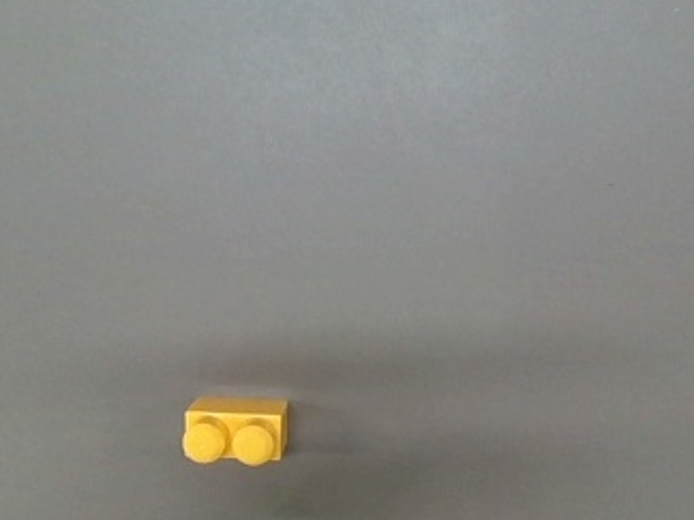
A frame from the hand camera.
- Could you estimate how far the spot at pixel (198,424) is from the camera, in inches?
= 20.6
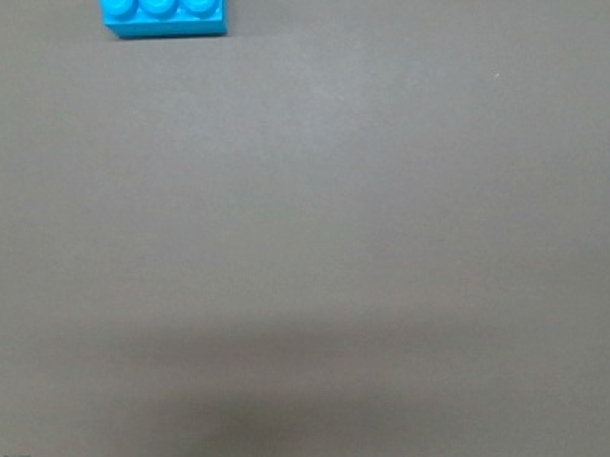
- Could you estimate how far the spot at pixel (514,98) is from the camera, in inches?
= 20.9
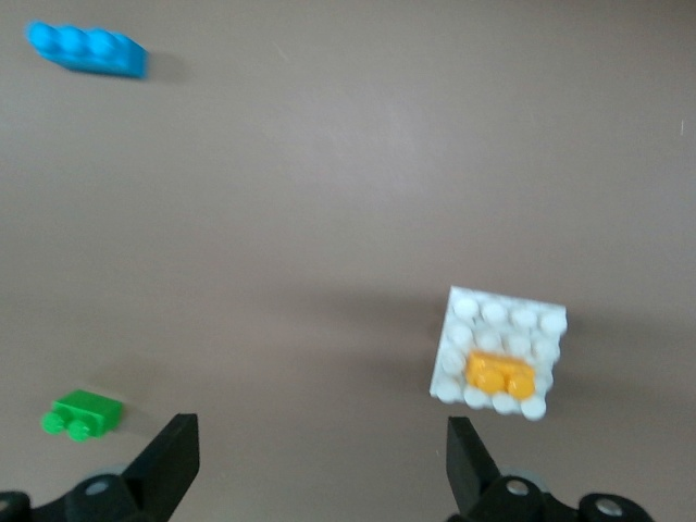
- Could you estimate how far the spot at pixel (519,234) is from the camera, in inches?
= 18.2
